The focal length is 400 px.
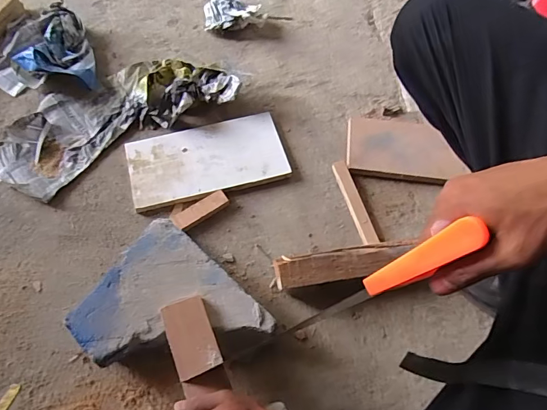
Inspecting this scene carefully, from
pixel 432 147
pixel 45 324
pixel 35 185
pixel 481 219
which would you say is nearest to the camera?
pixel 481 219

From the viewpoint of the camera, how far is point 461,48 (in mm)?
492

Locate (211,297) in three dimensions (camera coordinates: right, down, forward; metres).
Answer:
(-0.084, 0.126, 0.534)

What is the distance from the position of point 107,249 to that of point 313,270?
0.329 m

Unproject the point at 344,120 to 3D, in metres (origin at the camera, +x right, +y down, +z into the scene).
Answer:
(0.132, -0.158, 0.779)

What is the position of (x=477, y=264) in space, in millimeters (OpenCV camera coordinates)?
(138, 41, 288)

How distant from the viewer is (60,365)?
1.785ft

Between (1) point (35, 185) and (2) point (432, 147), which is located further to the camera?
(2) point (432, 147)

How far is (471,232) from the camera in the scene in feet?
0.918

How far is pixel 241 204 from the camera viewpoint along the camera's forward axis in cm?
68.3

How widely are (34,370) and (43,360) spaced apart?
0.69 inches

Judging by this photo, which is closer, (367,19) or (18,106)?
(18,106)

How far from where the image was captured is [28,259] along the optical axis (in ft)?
2.002

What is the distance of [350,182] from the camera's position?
705mm

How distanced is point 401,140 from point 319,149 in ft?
0.472

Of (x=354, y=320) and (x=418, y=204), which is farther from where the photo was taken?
(x=418, y=204)

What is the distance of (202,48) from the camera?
83.4 centimetres

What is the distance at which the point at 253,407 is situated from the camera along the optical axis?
436 mm

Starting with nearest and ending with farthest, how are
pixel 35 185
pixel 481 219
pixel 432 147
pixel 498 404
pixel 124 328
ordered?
1. pixel 481 219
2. pixel 498 404
3. pixel 124 328
4. pixel 35 185
5. pixel 432 147

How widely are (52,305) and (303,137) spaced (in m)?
0.509

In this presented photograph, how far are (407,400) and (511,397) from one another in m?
0.246

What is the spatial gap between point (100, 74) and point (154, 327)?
0.529 metres

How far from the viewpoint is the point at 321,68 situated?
32.84 inches
